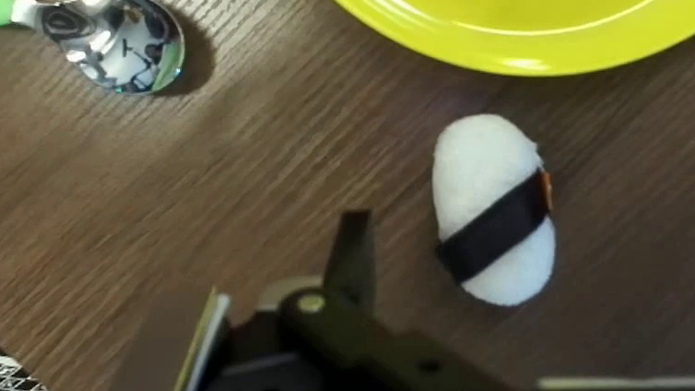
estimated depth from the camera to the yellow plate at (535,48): 20 cm
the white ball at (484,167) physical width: 3 cm
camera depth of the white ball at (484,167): 19 cm
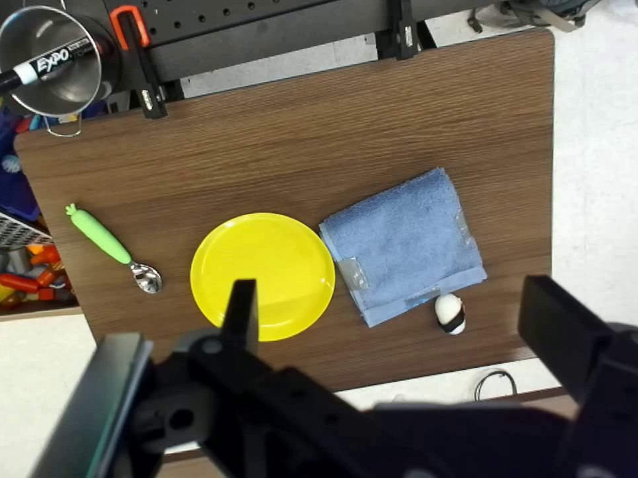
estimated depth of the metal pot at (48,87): 53 cm
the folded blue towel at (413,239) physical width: 17 cm
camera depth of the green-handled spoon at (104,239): 59 cm
